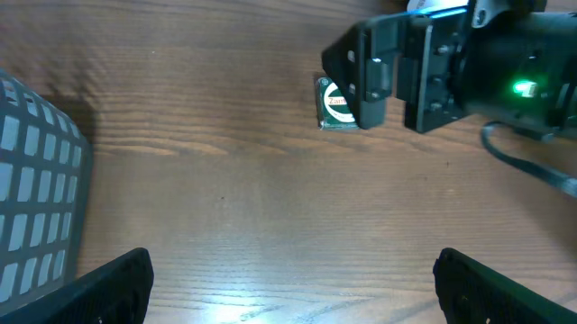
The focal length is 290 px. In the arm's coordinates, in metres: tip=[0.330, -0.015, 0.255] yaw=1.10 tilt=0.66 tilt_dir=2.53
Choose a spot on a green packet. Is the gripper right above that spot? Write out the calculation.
Green packet: at (335, 116)
Spot straight below the gripper: (265, 232)
Error right in the image: about 0.081 m
Error up in the image: about 0.142 m
Image right, in the arm's axes = (cos(yaw), sin(yaw)) = (cos(1.10), sin(1.10)) = (0.454, 0.891)
Image up, in the arm's axes = (-sin(yaw), cos(yaw)) = (-0.891, 0.454)
Move = error right * image right + error up * image up = 0.081 * (0.454, 0.891) + 0.142 * (-0.891, 0.454) = (-0.090, 0.137) m
New position = tip + move = (0.330, -0.015) + (-0.090, 0.137) = (0.240, 0.122) m
Length of the move = sqrt((-0.090)^2 + 0.137^2) = 0.164 m
Lined up (within 0.02 m)? 0.164 >= 0.02, so no
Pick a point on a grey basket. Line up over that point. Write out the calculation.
Grey basket: at (45, 148)
Spot straight below the gripper: (265, 232)
Error right in the image: about -0.193 m
Error up in the image: about 0.072 m
Image right, in the arm's axes = (cos(yaw), sin(yaw)) = (cos(1.10), sin(1.10)) = (0.454, 0.891)
Image up, in the arm's axes = (-sin(yaw), cos(yaw)) = (-0.891, 0.454)
Move = error right * image right + error up * image up = -0.193 * (0.454, 0.891) + 0.072 * (-0.891, 0.454) = (-0.152, -0.139) m
New position = tip + move = (0.330, -0.015) + (-0.152, -0.139) = (0.178, -0.154) m
Length of the move = sqrt((-0.152)^2 + (-0.139)^2) = 0.206 m
Lined up already (within 0.02 m)? 0.206 >= 0.02, so no
